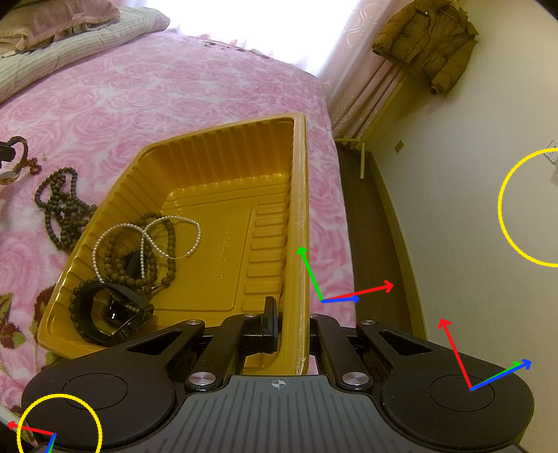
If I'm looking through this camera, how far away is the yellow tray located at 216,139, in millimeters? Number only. 276
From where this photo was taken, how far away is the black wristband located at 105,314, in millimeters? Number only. 181
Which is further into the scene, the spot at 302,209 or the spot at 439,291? spot at 439,291
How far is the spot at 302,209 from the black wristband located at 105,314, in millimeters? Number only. 184
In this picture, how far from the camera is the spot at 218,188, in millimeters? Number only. 297
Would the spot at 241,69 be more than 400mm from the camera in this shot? Yes.
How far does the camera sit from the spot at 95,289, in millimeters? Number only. 175
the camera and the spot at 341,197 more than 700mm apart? No.
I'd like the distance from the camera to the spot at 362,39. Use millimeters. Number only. 1279
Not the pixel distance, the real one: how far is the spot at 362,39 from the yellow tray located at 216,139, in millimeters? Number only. 1695
